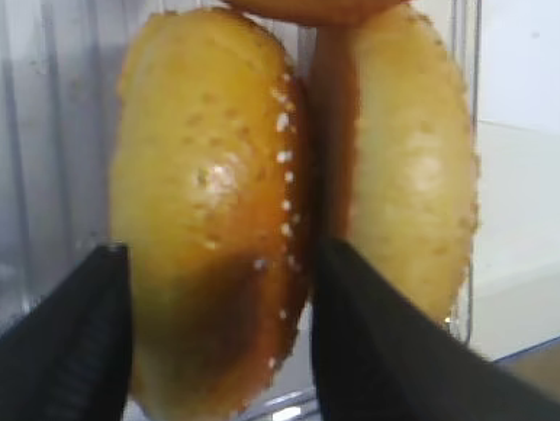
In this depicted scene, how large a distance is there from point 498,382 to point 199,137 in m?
0.067

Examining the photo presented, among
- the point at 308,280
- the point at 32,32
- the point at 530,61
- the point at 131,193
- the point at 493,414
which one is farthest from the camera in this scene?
the point at 530,61

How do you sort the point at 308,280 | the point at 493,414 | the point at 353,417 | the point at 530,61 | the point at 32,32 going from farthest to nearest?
1. the point at 530,61
2. the point at 32,32
3. the point at 308,280
4. the point at 353,417
5. the point at 493,414

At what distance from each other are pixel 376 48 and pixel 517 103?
14.3cm

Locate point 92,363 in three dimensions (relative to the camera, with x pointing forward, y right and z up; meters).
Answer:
(0.090, -0.024, -0.019)

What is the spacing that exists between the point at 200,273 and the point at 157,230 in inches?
0.43

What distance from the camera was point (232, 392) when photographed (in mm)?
140

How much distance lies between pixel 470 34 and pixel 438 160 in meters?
0.126

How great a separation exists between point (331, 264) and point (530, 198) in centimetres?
19.6

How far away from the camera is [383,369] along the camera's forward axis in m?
0.083

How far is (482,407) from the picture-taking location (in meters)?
0.073

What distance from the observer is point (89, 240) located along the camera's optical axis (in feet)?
0.636

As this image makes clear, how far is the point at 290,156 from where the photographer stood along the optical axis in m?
0.141

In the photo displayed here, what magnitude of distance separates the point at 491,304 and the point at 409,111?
6.57 inches

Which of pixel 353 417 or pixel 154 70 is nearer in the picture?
pixel 353 417

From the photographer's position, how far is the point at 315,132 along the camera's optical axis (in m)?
0.155

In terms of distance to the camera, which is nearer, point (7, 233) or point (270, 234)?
point (270, 234)

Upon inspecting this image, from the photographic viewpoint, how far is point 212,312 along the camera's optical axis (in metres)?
0.130

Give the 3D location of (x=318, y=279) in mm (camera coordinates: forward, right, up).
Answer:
(117, 6, -11)

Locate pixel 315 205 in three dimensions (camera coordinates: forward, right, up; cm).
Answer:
(15.1, 0.7, 0.1)

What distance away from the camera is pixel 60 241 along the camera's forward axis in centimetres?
19.0

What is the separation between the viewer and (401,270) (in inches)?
5.48

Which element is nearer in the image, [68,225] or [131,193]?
[131,193]
